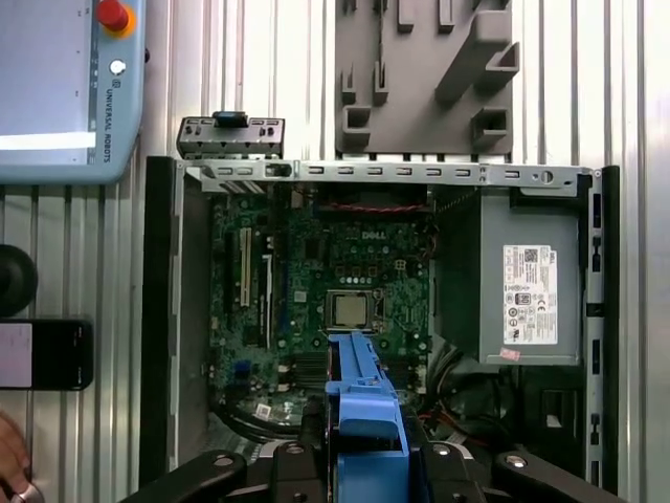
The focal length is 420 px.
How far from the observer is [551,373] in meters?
0.334

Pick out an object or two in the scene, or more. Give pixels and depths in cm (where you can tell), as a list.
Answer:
- grey power-supply box (530, 283): 32.3 cm
- disk (360, 383)
- phone (42, 356): 46.3 cm
- teach pendant (64, 83): 44.8 cm
- motherboard (335, 271): 45.5 cm

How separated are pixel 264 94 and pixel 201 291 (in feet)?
0.796

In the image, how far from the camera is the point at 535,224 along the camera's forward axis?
12.74 inches

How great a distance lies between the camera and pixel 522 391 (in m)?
0.462

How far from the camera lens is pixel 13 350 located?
1.521ft

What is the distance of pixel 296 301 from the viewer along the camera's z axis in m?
0.460

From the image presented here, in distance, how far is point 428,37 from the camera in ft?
1.564

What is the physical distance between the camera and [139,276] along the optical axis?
47.9cm

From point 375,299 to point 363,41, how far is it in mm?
298

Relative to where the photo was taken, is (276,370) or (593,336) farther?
(276,370)

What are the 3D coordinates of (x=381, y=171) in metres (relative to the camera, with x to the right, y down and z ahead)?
(0.035, -0.064, 0.309)

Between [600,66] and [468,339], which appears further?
[600,66]

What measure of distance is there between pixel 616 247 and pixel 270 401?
357 millimetres

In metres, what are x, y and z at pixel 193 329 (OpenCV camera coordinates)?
(-0.126, 0.065, 0.367)

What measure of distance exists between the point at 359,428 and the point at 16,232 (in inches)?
20.88

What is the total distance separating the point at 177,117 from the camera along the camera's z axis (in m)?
0.484

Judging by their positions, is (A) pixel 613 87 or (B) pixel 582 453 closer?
(B) pixel 582 453
